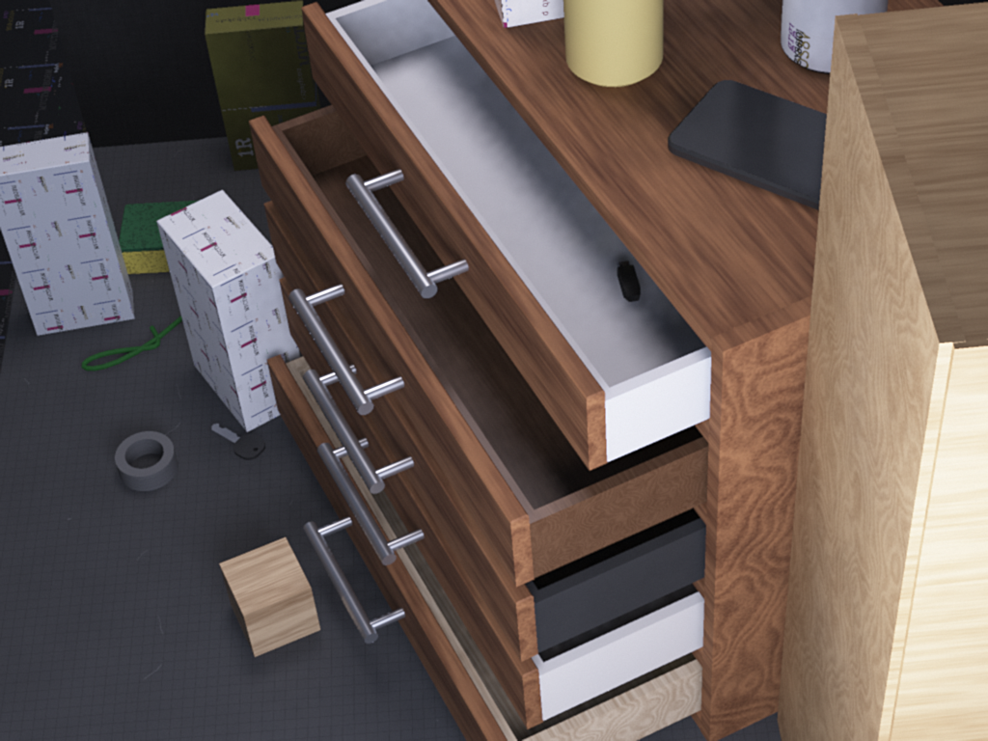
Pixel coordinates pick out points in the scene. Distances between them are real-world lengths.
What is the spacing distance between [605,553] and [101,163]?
79.7 cm

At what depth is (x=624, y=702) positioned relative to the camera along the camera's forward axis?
134.6 centimetres

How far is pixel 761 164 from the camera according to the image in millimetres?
1183

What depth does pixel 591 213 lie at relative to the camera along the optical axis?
50.70 inches

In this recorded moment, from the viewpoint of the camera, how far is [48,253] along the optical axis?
5.416ft

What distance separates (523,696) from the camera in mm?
1276

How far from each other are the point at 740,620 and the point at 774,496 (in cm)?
12.2

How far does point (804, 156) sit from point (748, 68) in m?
0.100

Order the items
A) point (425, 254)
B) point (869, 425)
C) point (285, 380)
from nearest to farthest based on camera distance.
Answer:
point (869, 425) < point (425, 254) < point (285, 380)

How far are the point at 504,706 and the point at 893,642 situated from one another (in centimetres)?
50.8

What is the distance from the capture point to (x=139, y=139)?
7.201ft

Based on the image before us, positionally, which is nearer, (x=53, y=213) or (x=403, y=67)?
(x=403, y=67)

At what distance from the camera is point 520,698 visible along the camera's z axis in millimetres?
1287

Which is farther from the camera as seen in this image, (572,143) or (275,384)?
(275,384)

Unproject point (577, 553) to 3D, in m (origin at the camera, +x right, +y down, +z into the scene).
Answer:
(0.051, 0.112, 1.196)

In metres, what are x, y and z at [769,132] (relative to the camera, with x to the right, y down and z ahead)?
(0.170, -0.147, 1.202)

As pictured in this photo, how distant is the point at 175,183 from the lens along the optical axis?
1.844 meters
